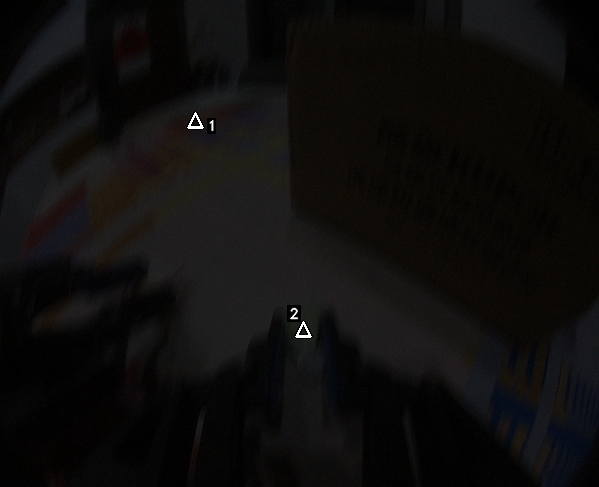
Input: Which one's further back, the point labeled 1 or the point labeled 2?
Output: the point labeled 1
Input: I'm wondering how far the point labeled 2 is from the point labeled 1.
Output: 0.556 m
